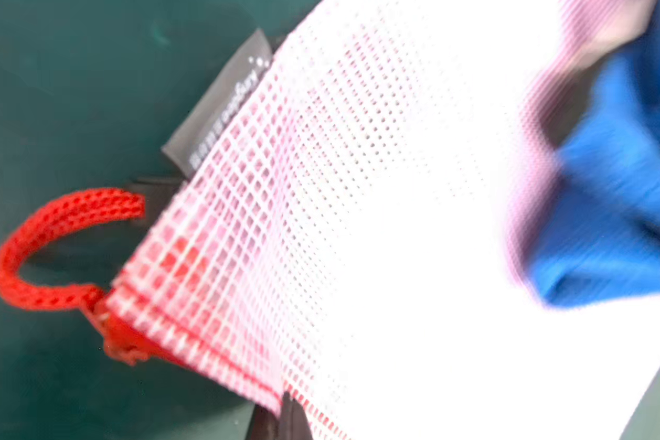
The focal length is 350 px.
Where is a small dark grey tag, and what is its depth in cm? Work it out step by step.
Pixel: (185, 140)
Edge pixels: (175, 164), (267, 42)
Size in the image = sqrt((267 - 175)^2 + (164 - 42)^2) = 153 px
Real size: about 3.5 cm
Distance from the camera = focal length * real size / size in the image = 350 * 3.5 / 153 = 8.0 cm
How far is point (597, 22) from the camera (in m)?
0.14
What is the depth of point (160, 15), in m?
0.07
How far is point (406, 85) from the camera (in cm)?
10.4
